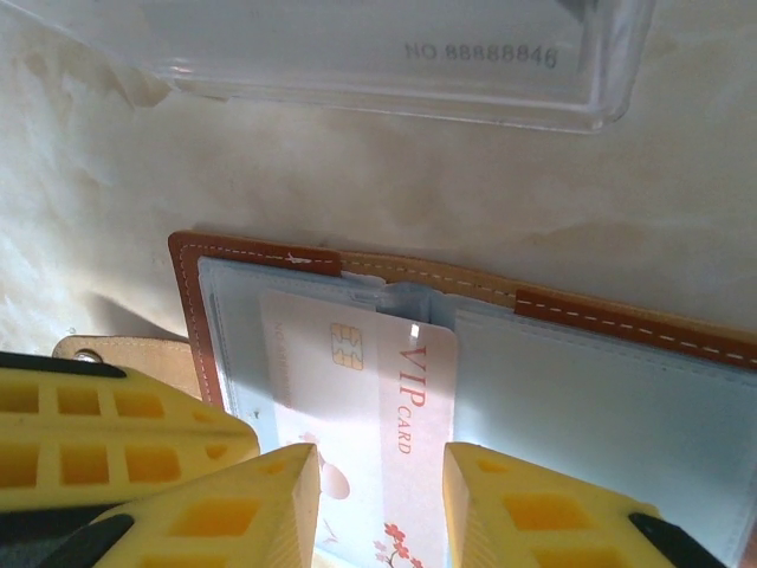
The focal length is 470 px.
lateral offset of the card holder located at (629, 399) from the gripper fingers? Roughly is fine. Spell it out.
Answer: right by five centimetres
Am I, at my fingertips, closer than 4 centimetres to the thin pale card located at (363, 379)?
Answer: yes
